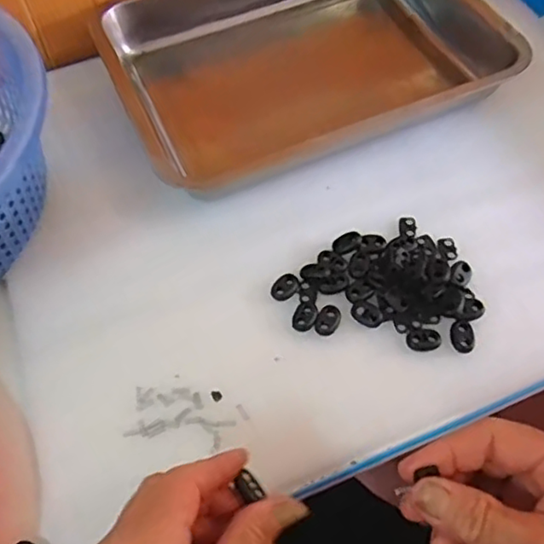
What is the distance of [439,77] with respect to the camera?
53.9cm

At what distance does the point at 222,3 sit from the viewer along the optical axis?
0.576 m

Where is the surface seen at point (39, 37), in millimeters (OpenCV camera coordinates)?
(-212, -215, 551)

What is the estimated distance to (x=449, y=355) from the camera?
393mm

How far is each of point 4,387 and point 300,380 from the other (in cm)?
19.3

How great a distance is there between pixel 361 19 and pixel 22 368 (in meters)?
0.443

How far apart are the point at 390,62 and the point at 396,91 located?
1.40 inches

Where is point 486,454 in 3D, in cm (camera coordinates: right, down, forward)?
(9.9, 8.4, 28.3)

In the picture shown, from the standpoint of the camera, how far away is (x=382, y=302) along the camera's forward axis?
0.409m

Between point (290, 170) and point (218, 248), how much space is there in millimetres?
91

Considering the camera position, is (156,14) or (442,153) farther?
(156,14)

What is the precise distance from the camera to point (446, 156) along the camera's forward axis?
48.5 centimetres

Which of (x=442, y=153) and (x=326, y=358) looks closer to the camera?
(x=326, y=358)

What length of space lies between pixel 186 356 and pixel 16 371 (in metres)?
0.113

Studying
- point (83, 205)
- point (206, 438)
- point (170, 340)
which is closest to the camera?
point (206, 438)

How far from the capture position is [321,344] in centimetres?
39.8

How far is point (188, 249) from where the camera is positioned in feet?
1.464

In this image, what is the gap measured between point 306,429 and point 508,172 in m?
0.267

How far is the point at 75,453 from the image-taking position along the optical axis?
1.218 ft

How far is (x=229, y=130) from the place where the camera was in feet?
1.690

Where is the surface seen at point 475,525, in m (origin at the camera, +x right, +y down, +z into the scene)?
(0.088, 0.110, 0.267)

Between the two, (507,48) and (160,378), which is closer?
(160,378)

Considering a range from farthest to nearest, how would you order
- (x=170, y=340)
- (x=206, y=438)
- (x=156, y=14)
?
(x=156, y=14) > (x=170, y=340) > (x=206, y=438)
